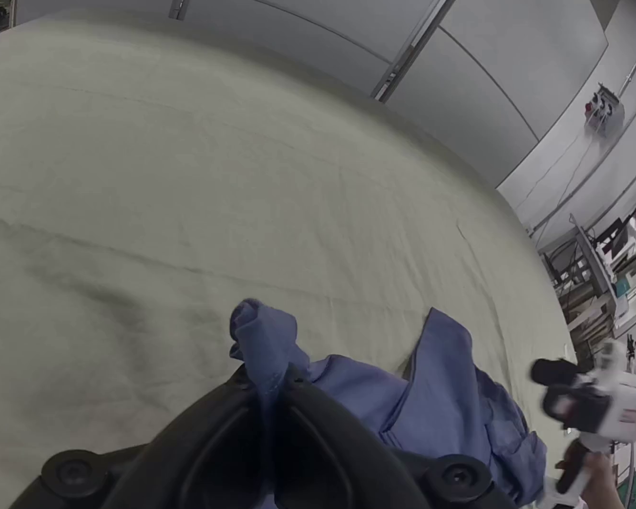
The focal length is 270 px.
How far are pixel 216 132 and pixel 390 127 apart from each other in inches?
21.00

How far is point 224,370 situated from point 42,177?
206mm

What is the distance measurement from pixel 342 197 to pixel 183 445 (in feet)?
0.956

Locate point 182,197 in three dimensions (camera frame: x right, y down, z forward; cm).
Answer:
(-10.8, -4.7, 19.5)

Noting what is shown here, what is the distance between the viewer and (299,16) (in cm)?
83.8

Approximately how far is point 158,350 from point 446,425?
0.240 meters

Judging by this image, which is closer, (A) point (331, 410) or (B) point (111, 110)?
(A) point (331, 410)

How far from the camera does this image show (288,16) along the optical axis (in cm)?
83.3

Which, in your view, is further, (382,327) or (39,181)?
(382,327)

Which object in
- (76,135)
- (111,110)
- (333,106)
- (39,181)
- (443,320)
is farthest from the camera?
(333,106)

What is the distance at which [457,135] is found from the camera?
137.9 cm

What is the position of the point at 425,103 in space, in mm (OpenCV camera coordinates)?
(592, -765, 1215)

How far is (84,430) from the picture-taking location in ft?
0.272

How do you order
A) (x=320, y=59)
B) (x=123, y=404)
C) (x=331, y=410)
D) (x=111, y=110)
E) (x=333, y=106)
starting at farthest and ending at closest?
1. (x=320, y=59)
2. (x=333, y=106)
3. (x=111, y=110)
4. (x=123, y=404)
5. (x=331, y=410)

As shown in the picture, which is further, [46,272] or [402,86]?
[402,86]

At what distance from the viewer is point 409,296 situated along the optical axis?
284mm

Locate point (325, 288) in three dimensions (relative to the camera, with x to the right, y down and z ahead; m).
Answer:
(0.007, 0.028, 0.226)

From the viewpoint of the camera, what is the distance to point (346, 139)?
0.429m

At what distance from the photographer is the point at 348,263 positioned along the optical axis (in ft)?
0.846

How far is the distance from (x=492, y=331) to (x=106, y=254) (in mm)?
479

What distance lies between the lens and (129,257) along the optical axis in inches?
5.79

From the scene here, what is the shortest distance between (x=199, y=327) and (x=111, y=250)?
0.078m

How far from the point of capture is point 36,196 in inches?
4.72
